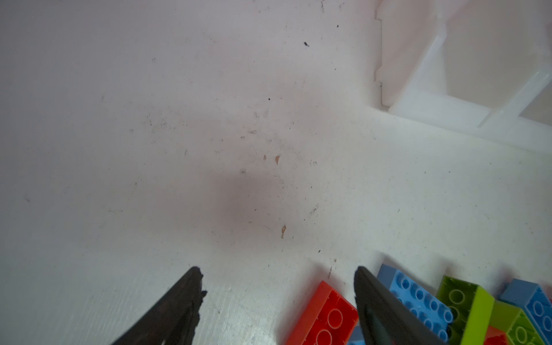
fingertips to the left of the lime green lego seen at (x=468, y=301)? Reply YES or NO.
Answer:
YES
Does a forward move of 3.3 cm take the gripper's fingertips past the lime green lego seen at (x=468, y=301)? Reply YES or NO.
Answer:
NO
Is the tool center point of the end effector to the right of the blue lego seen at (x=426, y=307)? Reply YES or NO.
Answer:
NO
